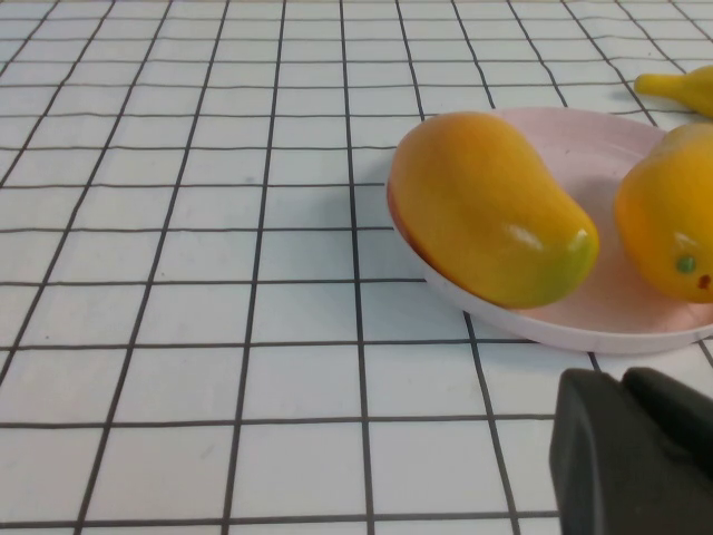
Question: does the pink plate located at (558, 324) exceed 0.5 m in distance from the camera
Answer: Nope

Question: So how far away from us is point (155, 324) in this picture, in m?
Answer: 0.296

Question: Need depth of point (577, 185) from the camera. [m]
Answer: 0.376

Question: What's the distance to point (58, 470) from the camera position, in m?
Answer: 0.242

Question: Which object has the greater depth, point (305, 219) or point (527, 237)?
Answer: point (305, 219)

